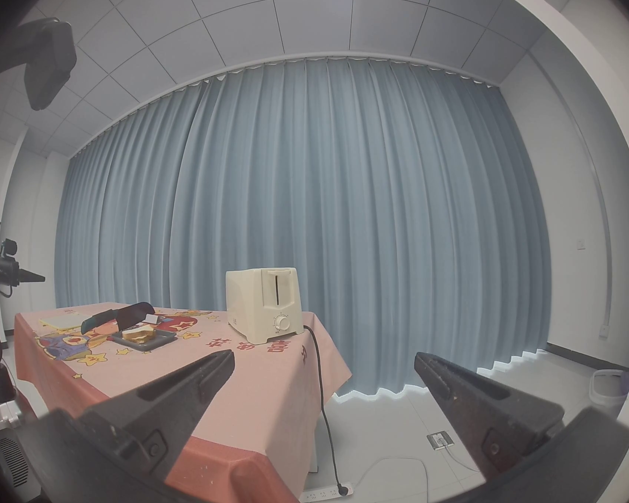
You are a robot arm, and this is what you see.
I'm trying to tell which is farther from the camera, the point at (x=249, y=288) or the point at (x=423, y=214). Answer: Of the pair the point at (x=249, y=288) and the point at (x=423, y=214), the one farther out is the point at (x=423, y=214).
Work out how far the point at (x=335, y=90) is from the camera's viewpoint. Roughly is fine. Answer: The point at (x=335, y=90) lies at roughly 1.31 m from the camera.
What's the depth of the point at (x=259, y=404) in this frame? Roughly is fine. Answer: The point at (x=259, y=404) lies at roughly 0.18 m from the camera.
